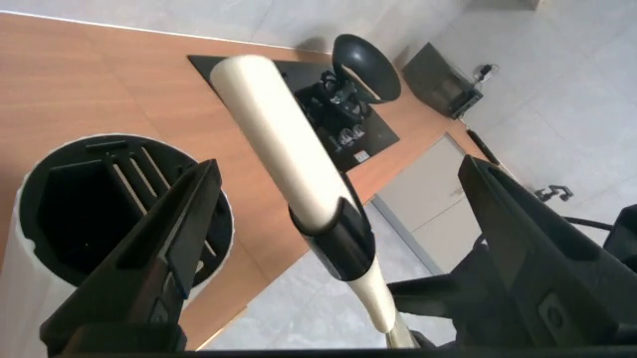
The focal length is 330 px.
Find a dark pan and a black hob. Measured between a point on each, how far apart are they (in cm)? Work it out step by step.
Dark pan: at (367, 65), depth ≈ 113.9 cm
Black hob: at (298, 81), depth ≈ 97.0 cm
Offset across the image ≈ 25.8 cm
Depth offset = 113.9 - 97.0 = 16.9 cm
Total distance = √(offset across the image² + depth offset²) = √(25.8² + 16.9²) = 30.8 cm
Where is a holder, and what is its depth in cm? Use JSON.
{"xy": [60, 199], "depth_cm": 20.7}
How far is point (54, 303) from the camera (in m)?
0.18
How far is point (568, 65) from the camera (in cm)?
170.9
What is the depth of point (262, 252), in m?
0.53
